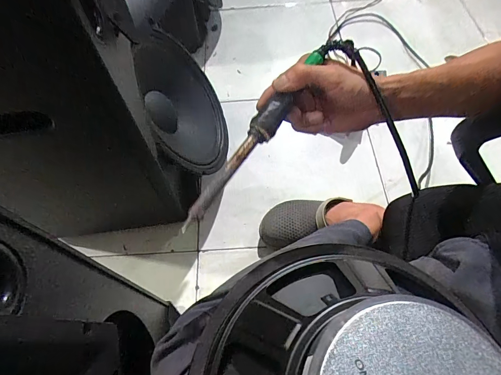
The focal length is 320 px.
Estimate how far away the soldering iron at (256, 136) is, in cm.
30.0
